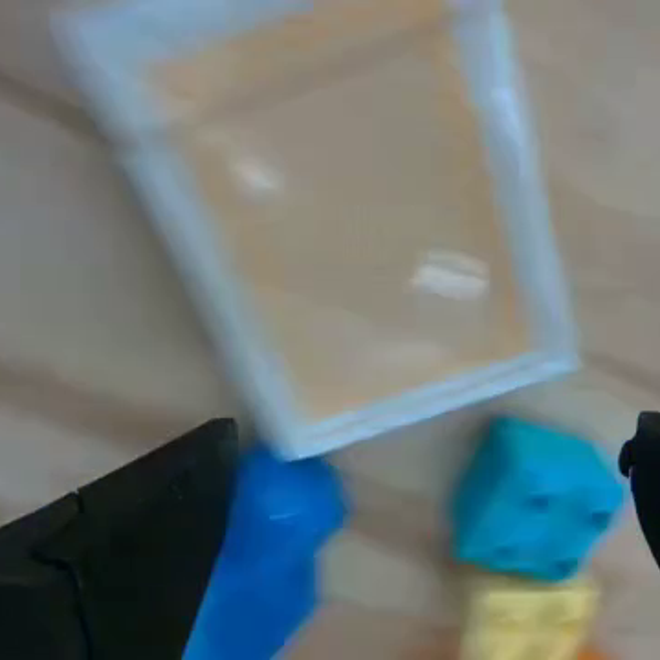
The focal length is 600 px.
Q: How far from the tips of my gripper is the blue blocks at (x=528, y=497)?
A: Measured from the fingertips, the blue blocks at (x=528, y=497) is 4.0 cm away.
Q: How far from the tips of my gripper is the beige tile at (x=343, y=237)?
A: Measured from the fingertips, the beige tile at (x=343, y=237) is 4.1 cm away.
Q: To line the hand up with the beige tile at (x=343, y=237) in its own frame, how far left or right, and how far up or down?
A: Aligning the claw with the beige tile at (x=343, y=237) in gripper coordinates takes 1.6 cm to the left and 3.5 cm up.
